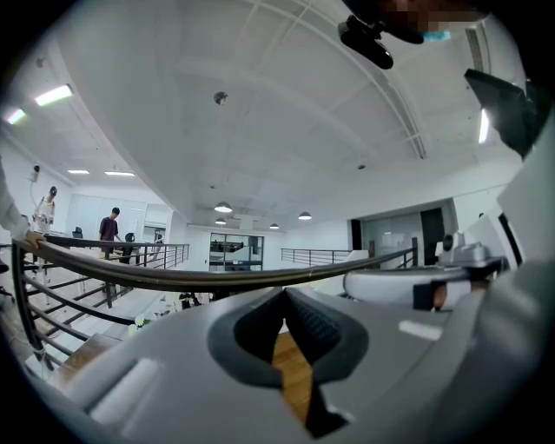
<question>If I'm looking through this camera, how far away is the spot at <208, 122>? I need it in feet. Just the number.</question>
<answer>7</answer>
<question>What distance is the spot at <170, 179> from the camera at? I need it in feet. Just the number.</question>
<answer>8</answer>
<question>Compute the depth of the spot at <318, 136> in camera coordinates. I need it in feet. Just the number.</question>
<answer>8</answer>
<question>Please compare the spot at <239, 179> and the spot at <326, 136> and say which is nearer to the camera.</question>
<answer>spot at <326, 136></answer>
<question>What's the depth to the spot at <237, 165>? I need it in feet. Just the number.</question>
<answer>11</answer>
